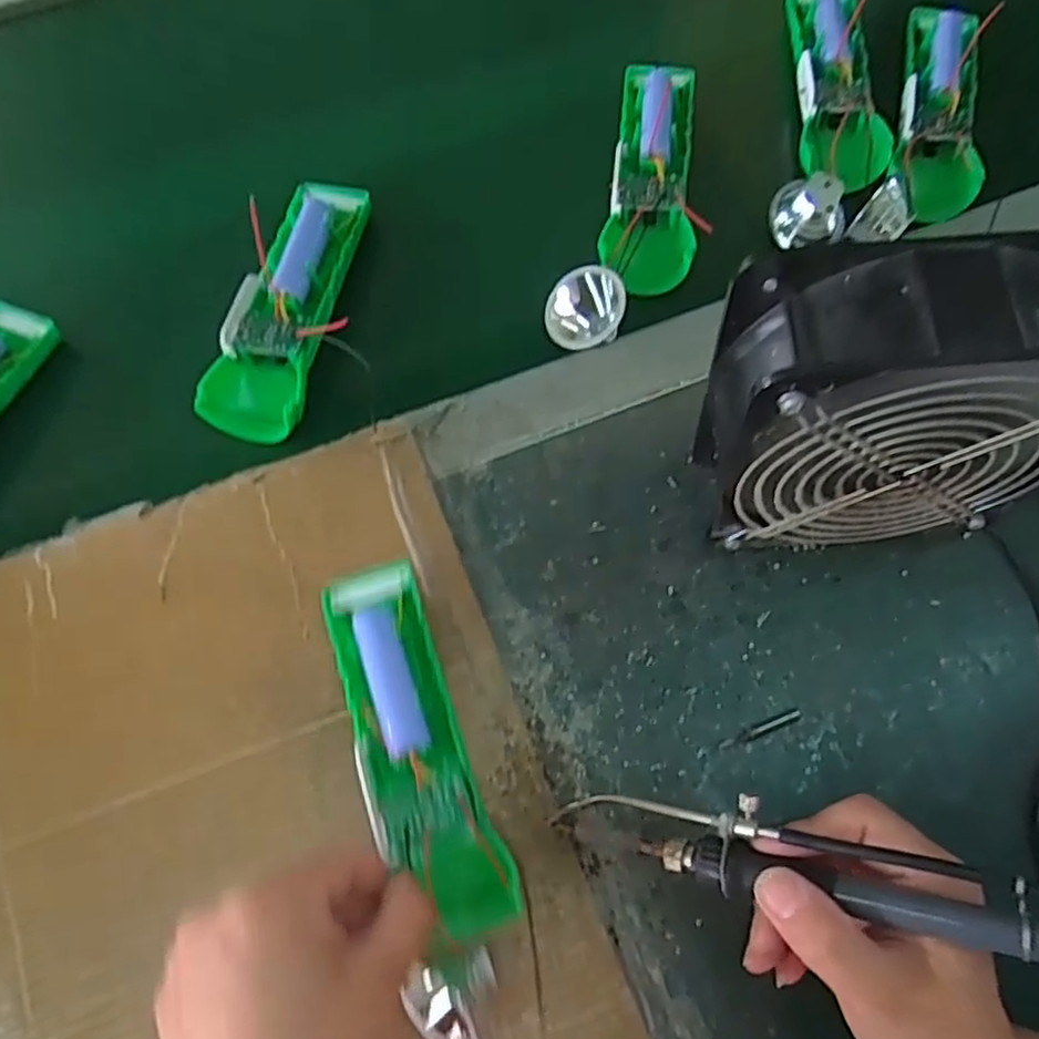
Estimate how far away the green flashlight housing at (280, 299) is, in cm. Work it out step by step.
Opposite edges: (321, 185), (237, 439)
True size ≈ 14.4 cm
Size in pixels = √((321 − 237)² + (439 − 185)²) = 268 px
Focal length ≈ 750 px
Depth = focal length × true size ÷ size in pixels = 750 × 14.4 ÷ 268 = 40.3 cm
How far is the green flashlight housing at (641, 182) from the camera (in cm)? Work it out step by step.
Opposite edges: (647, 65), (646, 297)
True size ≈ 13.2 cm
Size in pixels = √((647 − 646)² + (297 − 65)²) = 232 px
Depth = focal length × true size ÷ size in pixels = 750 × 13.2 ÷ 232 = 42.7 cm
